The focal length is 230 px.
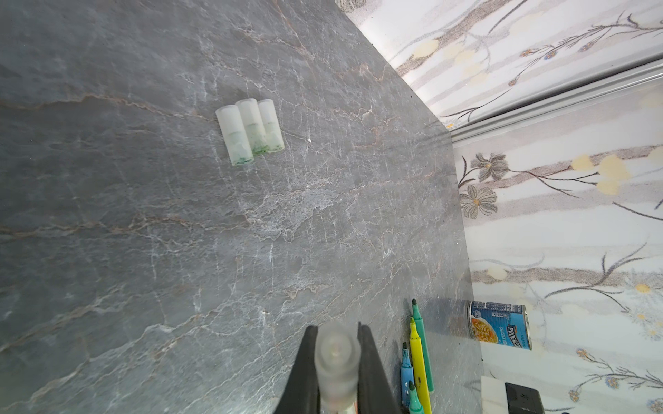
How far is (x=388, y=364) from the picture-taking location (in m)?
0.277

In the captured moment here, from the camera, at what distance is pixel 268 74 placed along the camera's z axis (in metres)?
0.201

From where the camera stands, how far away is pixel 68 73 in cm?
11.0

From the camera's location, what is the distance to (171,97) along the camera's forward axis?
14.1cm

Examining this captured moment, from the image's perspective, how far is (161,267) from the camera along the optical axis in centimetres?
12.6

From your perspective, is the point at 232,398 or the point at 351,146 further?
the point at 351,146

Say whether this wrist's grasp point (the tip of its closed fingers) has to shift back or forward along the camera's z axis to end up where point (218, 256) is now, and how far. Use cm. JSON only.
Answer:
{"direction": "forward", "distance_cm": 5.4}

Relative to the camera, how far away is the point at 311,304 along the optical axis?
0.200 m

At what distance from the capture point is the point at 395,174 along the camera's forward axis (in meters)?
0.366

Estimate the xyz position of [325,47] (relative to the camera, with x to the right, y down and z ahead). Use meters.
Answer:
(-0.016, -0.173, 0.272)

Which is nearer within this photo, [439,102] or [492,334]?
[492,334]

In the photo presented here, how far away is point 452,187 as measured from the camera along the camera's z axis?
619 millimetres

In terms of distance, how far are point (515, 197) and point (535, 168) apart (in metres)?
0.087

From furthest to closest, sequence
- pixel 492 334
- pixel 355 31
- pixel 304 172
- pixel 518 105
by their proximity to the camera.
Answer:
pixel 518 105 > pixel 492 334 > pixel 355 31 > pixel 304 172

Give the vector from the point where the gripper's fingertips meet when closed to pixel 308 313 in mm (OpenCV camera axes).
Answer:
(-25, 35, 102)

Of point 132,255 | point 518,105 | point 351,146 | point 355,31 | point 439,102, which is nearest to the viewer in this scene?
point 132,255

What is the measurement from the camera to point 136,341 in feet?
0.374

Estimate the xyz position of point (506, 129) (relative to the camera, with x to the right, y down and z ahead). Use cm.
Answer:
(49.5, -20.9, 68.9)

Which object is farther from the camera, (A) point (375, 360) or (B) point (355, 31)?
(B) point (355, 31)

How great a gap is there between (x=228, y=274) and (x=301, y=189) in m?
0.090

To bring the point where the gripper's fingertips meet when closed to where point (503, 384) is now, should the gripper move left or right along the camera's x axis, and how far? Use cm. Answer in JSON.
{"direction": "right", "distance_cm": 15.3}

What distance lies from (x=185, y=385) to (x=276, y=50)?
24.1cm

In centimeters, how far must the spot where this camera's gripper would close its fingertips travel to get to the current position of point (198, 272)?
9.5

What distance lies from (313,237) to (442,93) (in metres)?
0.538

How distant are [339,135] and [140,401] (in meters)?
0.245

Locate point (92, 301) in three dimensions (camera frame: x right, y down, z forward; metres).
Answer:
(-0.112, 0.041, 0.105)

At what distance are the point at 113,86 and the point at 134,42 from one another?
30 mm
